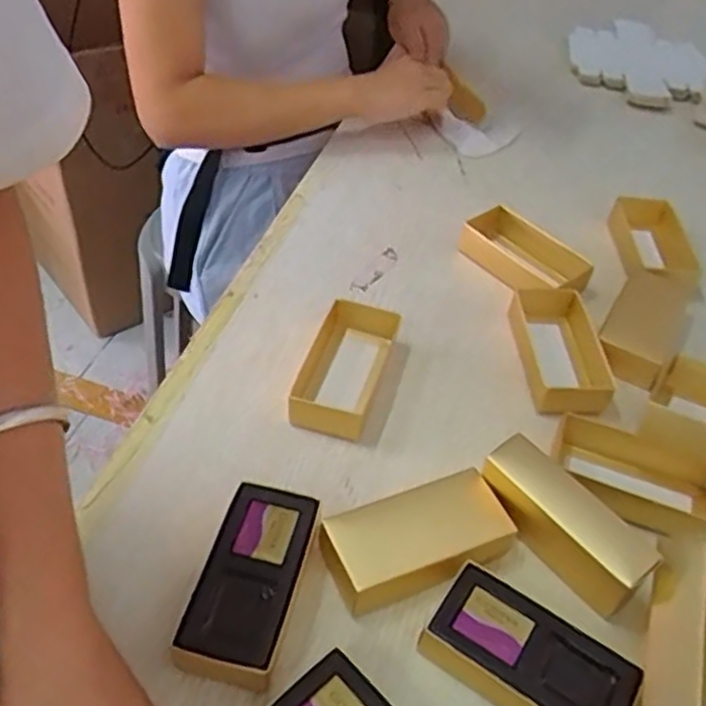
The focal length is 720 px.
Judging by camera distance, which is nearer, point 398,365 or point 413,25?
point 398,365

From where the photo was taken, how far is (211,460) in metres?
0.518

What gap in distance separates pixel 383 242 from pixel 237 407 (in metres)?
0.249

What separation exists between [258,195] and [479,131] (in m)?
0.289

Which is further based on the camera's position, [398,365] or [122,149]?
[122,149]

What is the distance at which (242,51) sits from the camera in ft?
2.604

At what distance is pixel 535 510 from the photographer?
0.448 m

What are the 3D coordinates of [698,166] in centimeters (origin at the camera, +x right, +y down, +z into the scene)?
(42.2, -22.7, 89.1)

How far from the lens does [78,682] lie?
0.286 meters

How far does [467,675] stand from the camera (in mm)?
404

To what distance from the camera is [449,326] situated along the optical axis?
2.056ft

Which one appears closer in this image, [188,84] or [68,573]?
[68,573]

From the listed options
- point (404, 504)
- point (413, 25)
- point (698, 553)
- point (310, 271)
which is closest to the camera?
point (698, 553)

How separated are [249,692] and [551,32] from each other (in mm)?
1032

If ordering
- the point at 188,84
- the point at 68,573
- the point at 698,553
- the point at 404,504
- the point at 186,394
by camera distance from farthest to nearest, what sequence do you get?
the point at 188,84 → the point at 186,394 → the point at 404,504 → the point at 698,553 → the point at 68,573

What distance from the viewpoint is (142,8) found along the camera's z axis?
0.730 metres

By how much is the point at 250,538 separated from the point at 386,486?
0.111 metres

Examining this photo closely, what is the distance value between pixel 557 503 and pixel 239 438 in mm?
229

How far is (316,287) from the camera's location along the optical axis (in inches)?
25.67

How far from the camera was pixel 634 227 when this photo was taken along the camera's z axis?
29.09 inches

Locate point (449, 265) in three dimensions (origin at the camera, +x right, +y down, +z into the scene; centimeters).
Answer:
(9.1, -8.4, 69.1)

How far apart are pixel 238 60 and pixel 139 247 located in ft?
1.361

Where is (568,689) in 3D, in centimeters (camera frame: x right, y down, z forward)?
(11.9, 18.6, 39.4)
